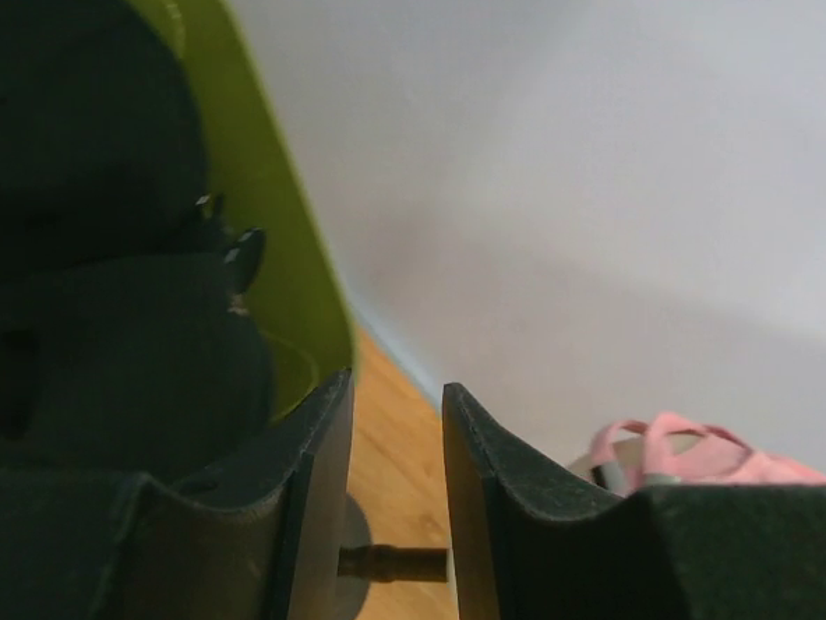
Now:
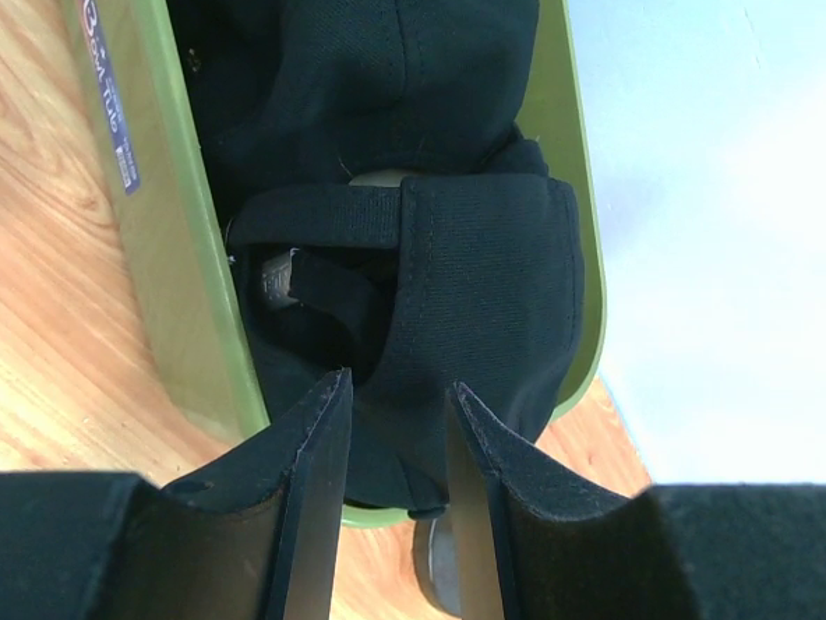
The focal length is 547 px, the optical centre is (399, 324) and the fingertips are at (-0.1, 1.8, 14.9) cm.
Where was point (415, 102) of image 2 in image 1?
[69, 212]
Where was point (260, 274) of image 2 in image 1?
out of view
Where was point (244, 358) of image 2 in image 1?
out of view
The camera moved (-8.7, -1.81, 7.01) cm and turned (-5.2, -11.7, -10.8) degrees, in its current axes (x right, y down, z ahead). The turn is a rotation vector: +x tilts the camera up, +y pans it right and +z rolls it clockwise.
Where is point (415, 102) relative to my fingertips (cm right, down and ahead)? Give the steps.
Same point in image 1: (69, 212)
Lens distortion: small
Without the rotation = (69, 212) rotated by (5.2, 11.7, 10.8) degrees = (228, 125)
Disparity in x = 228 - 415 = -187 px
Pixels from centre = 228 - 399 = -171 px
Depth = (focal length · move right - pixels from centre · move ahead) / disparity = (547 · (-8.7) - (-171) · 7.01) / (-187) = (-4758.9 - (-1198.71)) / (-187) = -3560.19 / (-187) = 19.0 cm
Right of the camera = (x - centre x) · depth / focal length = (415 - 399) · 19.0 / 547 = 0.6 cm
Down from the camera = (y - centre y) · depth / focal length = (102 - 324) · 19.0 / 547 = -7.7 cm
Offset = (right, down, depth) - fingertips = (0.6, -7.7, 19.0) - (-0.1, 1.8, 14.9) = (0.7, -9.5, 4.1) cm
Is that point where the fingertips would close? no
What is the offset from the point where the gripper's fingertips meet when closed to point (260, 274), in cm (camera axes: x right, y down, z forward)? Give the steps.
Same point in image 1: out of view, so can't triangulate
Depth ≈ 19.7 cm
Right of the camera = (x - centre x) · depth / focal length = (260 - 399) · 19.7 / 547 = -5.0 cm
Down from the camera = (y - centre y) · depth / focal length = (274 - 324) · 19.7 / 547 = -1.8 cm
Offset = (right, down, depth) - fingertips = (-5.0, -1.8, 19.7) - (-0.1, 1.8, 14.9) = (-4.9, -3.6, 4.8) cm
Is that point where the fingertips would close? no
